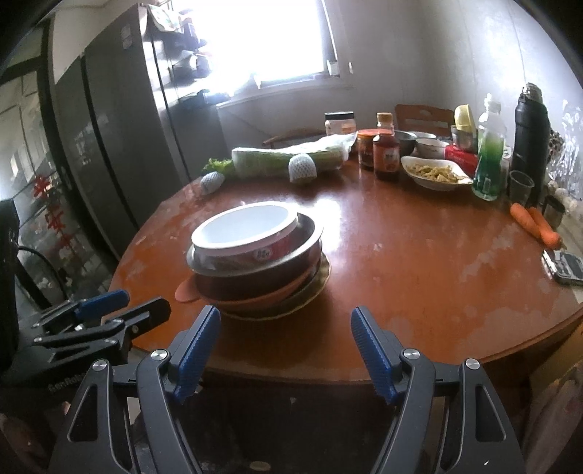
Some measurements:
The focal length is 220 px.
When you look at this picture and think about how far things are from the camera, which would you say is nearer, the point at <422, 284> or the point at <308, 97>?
The point at <422, 284>
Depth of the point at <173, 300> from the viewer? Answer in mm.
~276 mm
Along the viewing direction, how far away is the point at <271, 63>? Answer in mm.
~1154 mm
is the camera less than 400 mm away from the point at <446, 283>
Yes
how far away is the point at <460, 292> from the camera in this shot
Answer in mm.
~204 mm
